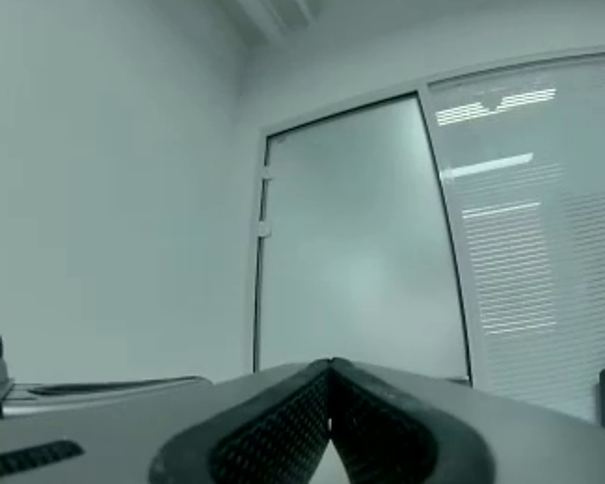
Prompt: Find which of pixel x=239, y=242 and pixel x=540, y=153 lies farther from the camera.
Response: It's pixel x=239, y=242.

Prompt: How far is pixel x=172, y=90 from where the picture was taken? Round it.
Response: Approximately 1.4 m.

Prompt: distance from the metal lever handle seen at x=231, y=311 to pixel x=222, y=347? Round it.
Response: I can't find the metal lever handle in this picture.

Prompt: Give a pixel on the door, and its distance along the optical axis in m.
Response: x=354, y=265, 1.2 m

